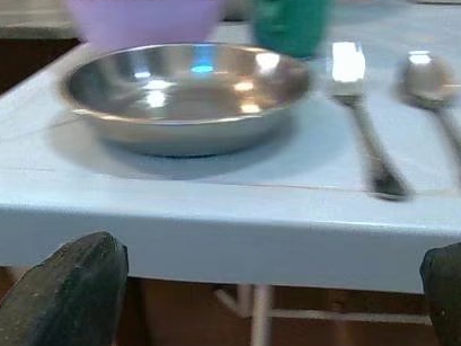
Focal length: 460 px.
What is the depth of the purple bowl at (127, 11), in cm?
37.8
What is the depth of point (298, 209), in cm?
22.1
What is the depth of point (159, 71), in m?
0.35
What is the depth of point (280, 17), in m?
0.39
